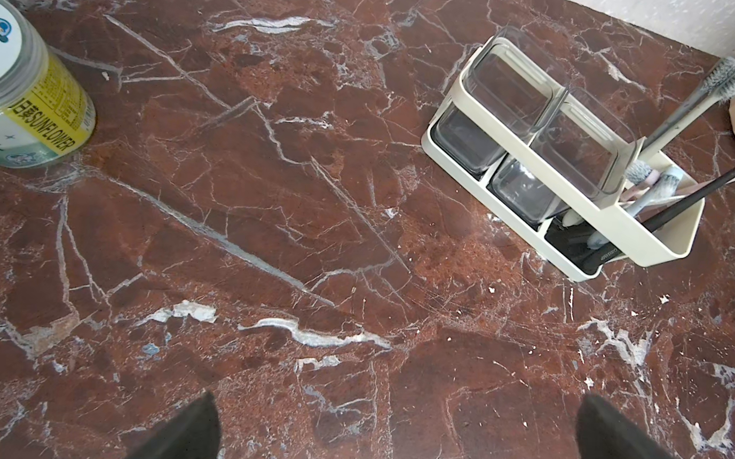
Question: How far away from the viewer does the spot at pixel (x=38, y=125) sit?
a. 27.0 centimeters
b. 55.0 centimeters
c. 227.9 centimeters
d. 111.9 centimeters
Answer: a. 27.0 centimeters

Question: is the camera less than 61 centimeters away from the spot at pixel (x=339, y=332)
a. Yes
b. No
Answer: a. Yes

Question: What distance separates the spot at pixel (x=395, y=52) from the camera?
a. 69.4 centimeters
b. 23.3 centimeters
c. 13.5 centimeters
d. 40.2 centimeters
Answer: d. 40.2 centimeters

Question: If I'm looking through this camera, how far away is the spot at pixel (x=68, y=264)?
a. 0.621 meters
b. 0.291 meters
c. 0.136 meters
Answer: b. 0.291 meters

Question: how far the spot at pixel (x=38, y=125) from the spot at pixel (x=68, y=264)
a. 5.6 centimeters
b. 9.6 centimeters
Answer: b. 9.6 centimeters

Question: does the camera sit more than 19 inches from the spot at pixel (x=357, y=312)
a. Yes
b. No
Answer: b. No

